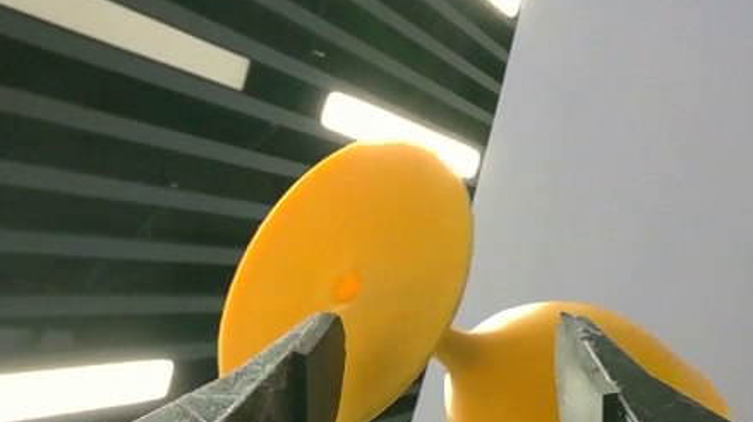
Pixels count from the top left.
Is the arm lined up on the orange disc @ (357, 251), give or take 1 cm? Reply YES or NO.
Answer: NO.
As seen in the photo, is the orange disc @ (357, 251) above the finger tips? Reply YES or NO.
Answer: YES.
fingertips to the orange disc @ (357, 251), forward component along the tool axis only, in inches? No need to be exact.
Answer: 1
